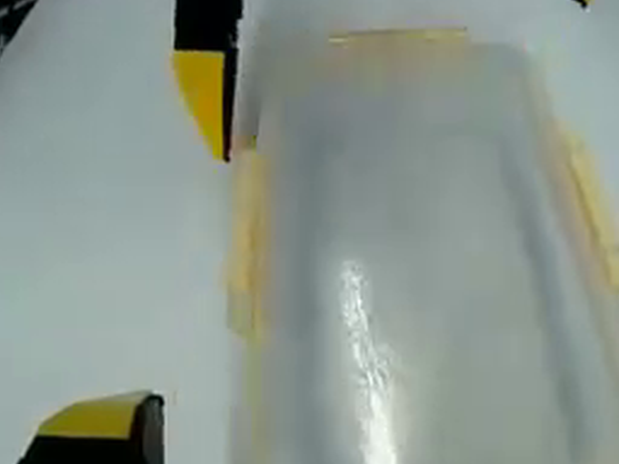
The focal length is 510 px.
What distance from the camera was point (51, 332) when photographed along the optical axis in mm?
234

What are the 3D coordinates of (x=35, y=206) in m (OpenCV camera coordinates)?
(-0.168, -0.011, 0.278)

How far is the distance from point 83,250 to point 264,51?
166 millimetres

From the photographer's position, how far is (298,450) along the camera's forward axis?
191mm

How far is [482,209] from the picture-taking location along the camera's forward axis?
0.769 feet

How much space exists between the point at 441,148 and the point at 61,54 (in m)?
0.30

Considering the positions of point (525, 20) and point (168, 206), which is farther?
point (525, 20)

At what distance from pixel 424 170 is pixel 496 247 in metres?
0.06

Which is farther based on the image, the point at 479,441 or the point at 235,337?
the point at 235,337

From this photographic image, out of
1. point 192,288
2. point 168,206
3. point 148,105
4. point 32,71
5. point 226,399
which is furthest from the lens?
point 32,71

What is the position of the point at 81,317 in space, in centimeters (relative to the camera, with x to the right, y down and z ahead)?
(-11.6, 4.4, 23.6)

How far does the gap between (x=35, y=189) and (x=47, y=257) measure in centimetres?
5.3

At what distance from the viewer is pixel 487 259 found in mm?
221

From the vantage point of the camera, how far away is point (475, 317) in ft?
0.68

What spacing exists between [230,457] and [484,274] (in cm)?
13.6

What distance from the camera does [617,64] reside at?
0.28 meters

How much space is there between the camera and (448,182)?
0.24 m

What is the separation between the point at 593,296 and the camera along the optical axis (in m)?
0.20

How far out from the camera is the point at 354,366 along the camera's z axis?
0.674 feet

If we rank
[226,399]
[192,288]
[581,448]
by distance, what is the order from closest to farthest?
[581,448] < [226,399] < [192,288]

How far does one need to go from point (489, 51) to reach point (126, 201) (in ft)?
0.77

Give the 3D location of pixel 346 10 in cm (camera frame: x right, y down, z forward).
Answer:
(2.1, -15.2, 33.0)

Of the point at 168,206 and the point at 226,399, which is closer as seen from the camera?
the point at 226,399
